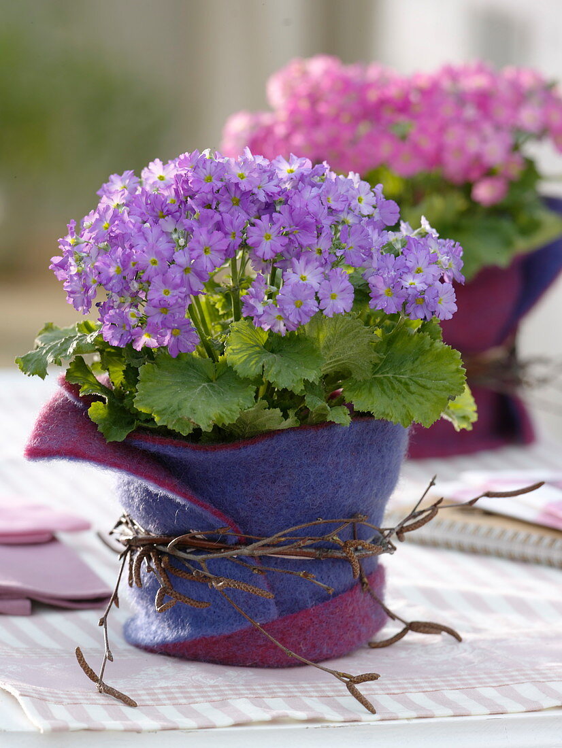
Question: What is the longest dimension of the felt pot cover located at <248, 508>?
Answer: 163 millimetres

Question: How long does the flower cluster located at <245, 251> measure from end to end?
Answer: 168 millimetres

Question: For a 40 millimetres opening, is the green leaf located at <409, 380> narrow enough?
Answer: no

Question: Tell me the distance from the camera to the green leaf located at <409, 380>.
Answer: 645 millimetres

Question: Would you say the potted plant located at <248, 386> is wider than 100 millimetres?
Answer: yes

